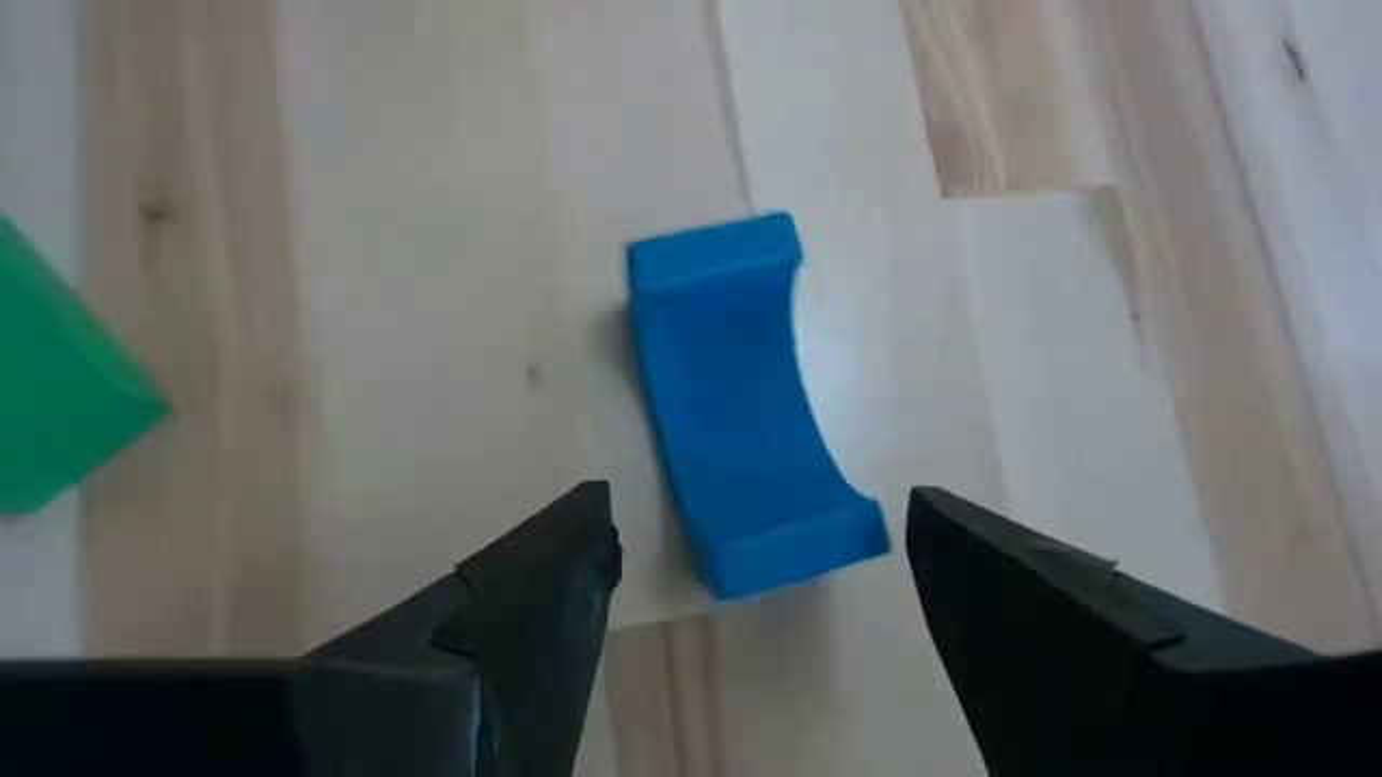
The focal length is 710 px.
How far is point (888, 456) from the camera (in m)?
0.146
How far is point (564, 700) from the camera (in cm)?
8.0
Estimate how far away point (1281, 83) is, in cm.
17.4
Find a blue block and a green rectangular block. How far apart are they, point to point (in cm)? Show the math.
Blue block: at (780, 519), depth: about 11.4 cm
Green rectangular block: at (83, 402), depth: about 11.8 cm
Gap in the image plane: about 11.9 cm
Depth gap = 11.8 - 11.4 = 0.4 cm
Distance = sqrt(gap in the image plane^2 + depth gap^2) = sqrt(11.9^2 + 0.4^2) = 11.9 cm
